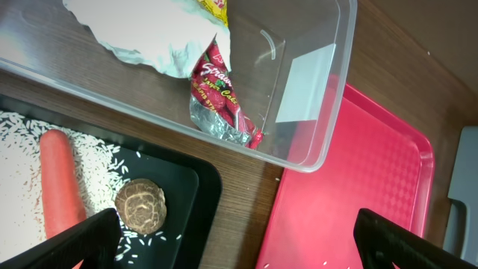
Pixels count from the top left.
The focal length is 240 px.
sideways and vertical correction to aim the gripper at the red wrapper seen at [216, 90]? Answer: left by 0.7 in / up by 0.6 in
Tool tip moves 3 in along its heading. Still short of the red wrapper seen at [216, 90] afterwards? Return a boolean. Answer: true
